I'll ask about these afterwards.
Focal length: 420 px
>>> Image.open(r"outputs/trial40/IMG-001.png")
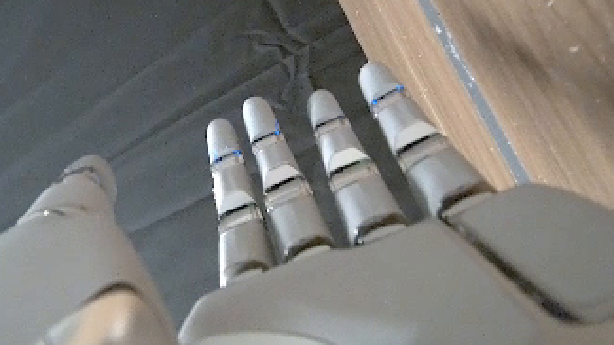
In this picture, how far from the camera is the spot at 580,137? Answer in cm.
It's roughly 16.1 centimeters from the lens.
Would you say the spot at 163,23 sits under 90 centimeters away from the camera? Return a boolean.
True
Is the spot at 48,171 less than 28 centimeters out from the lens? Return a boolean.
False
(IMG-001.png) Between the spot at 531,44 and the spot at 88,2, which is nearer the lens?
Pretty sure it's the spot at 531,44.
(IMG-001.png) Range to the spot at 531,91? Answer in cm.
Around 17.9 centimeters.
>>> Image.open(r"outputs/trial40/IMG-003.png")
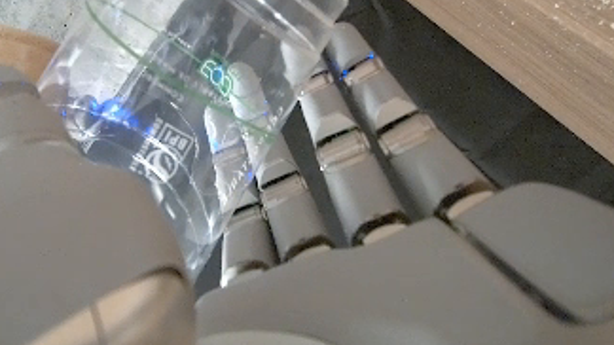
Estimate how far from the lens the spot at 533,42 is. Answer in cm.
I'd say 36.8 centimeters.
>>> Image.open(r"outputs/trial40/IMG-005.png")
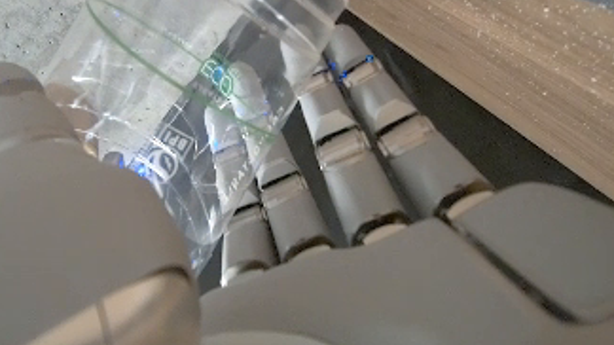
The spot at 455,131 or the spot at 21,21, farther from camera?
The spot at 21,21, it's more distant.
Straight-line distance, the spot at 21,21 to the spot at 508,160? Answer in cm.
Roughly 86.1 centimeters in a straight line.
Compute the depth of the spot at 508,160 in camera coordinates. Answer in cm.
The depth is 50.8 centimeters.
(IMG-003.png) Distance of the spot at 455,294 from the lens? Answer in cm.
The camera is 6.6 centimeters from the spot at 455,294.
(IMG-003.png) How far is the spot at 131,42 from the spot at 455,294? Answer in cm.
Roughly 9.5 centimeters in a straight line.
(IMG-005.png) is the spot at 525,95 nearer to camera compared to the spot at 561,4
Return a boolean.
False
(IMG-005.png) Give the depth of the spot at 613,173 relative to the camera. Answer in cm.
The camera is 38.4 centimeters from the spot at 613,173.
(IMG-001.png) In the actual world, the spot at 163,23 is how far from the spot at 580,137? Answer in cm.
I'd say 54.3 centimeters.
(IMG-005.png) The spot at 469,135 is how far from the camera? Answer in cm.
That's 54.4 centimeters.
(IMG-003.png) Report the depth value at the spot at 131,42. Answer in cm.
That's 10.9 centimeters.
